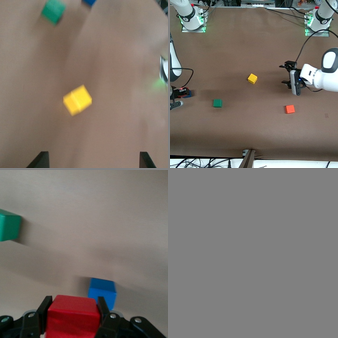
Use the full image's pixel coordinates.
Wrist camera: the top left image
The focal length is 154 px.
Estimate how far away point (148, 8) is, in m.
1.08
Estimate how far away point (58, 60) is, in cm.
45.8
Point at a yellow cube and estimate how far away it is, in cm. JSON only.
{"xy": [77, 100], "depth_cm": 39.9}
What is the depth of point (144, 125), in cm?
62.5
